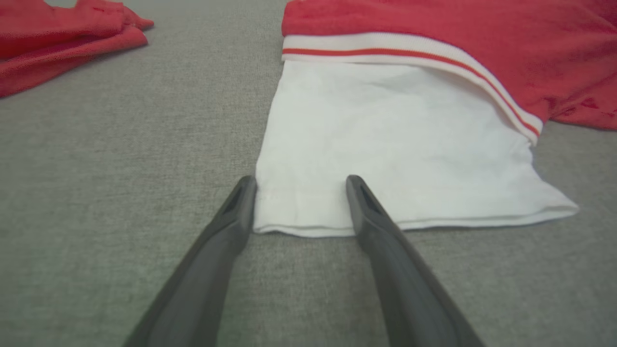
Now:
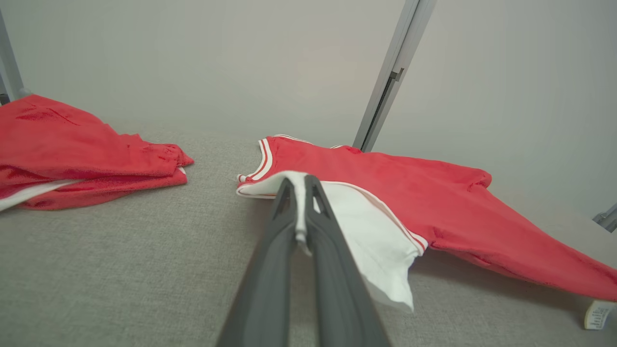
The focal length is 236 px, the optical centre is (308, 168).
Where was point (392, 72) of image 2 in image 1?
out of view
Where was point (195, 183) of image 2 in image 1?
[160, 42]
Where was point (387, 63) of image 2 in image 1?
out of view
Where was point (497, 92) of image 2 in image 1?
out of view
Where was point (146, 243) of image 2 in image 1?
[104, 111]
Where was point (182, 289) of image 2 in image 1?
[165, 152]
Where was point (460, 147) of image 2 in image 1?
out of view
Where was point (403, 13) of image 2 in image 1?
out of view
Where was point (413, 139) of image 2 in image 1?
out of view
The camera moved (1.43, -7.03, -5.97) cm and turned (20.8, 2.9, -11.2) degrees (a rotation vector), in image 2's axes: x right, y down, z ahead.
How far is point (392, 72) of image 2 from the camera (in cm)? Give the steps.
Match in image 1: out of view, so can't triangulate
Depth ≈ 62.7 cm
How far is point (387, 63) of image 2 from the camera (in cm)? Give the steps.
Match in image 1: out of view, so can't triangulate
Depth ≈ 60.5 cm
